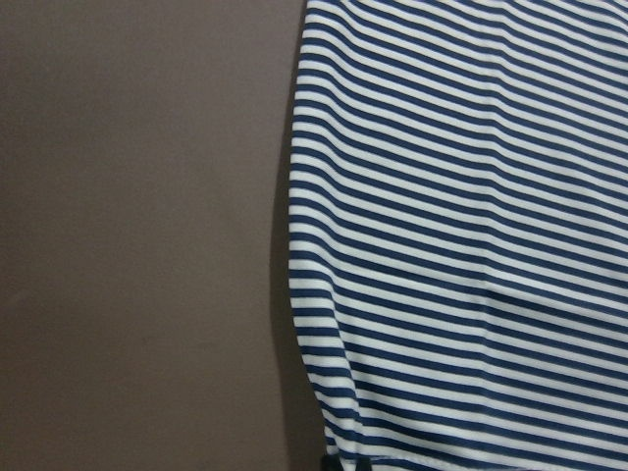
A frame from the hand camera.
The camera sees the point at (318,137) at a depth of 17.6 centimetres.
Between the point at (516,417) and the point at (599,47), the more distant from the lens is the point at (599,47).
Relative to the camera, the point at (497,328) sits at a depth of 18.7 centimetres.
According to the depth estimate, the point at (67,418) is 15.3 centimetres from the camera.
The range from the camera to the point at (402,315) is 17.8 centimetres.
